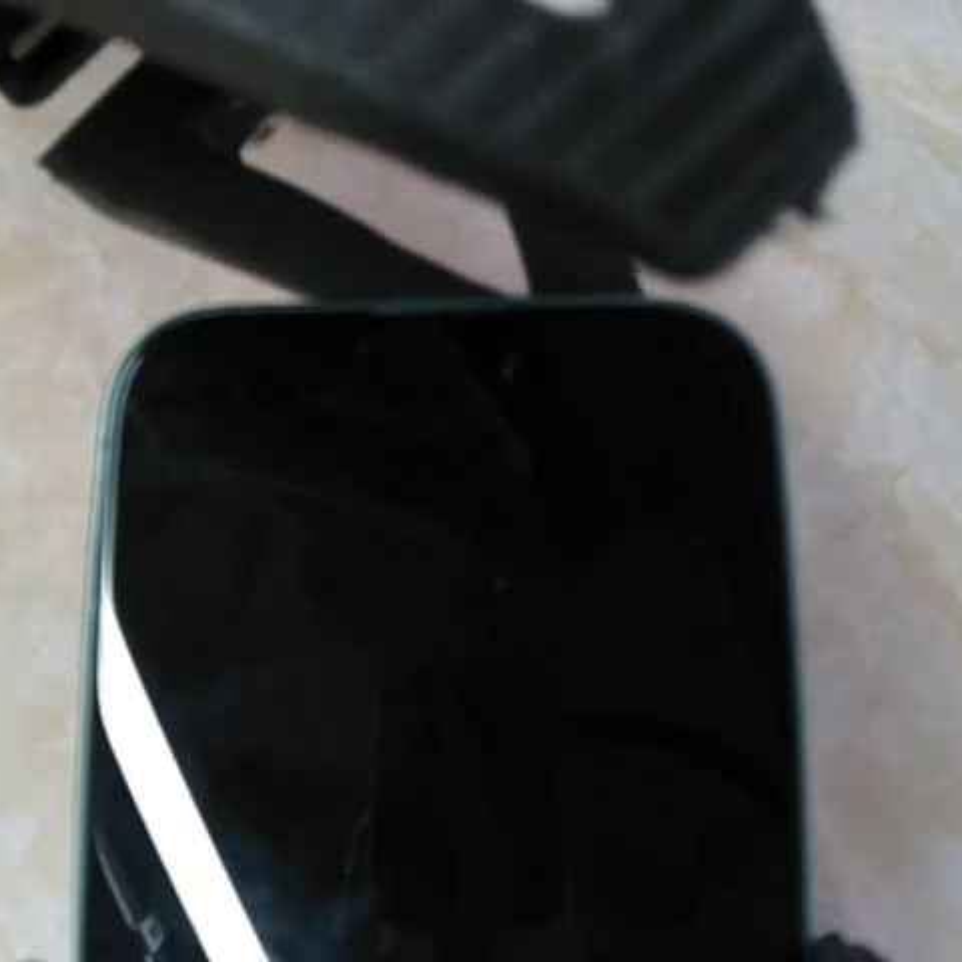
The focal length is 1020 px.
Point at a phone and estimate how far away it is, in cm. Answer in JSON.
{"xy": [443, 676], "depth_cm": 9.5}
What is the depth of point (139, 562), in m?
0.10
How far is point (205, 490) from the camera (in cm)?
10.1
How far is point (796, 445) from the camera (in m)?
0.27
